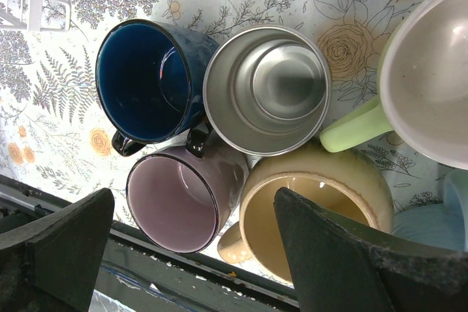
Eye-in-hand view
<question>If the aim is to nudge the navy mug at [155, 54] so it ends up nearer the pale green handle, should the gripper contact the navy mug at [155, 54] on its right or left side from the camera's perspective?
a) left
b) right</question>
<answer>a</answer>
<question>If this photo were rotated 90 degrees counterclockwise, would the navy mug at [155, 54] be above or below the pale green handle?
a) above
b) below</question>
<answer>b</answer>
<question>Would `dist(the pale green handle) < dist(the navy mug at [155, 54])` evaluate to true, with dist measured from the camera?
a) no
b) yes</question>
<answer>b</answer>
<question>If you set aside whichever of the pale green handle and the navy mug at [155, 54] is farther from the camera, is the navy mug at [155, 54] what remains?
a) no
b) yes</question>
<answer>a</answer>
